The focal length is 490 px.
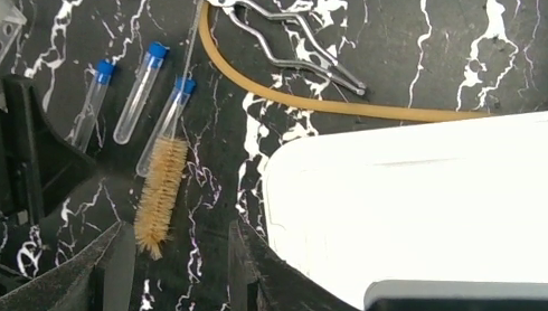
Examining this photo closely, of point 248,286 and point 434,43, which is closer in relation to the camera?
point 248,286

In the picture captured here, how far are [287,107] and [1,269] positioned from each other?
1.074ft

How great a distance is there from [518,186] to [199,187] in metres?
0.206

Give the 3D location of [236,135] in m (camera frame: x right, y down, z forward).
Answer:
(-0.028, -0.014, 0.353)

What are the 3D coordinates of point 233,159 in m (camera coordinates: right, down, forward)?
(-0.031, 0.003, 0.355)

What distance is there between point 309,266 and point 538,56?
0.181m

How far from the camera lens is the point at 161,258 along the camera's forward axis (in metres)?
0.381

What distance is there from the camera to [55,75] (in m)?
0.400

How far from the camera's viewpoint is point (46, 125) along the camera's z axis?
308 mm

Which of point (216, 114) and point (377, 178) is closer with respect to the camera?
point (377, 178)

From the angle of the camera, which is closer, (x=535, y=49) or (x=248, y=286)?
(x=248, y=286)

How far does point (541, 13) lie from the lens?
0.293 m

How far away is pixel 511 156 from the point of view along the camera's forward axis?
11.33 inches

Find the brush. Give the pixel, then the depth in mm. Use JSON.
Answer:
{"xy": [159, 194], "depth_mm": 355}

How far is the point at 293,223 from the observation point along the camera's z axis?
326mm

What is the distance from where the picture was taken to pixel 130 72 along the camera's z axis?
37.6 cm

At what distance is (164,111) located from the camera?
0.361 meters

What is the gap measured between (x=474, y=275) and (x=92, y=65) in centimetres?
31.5
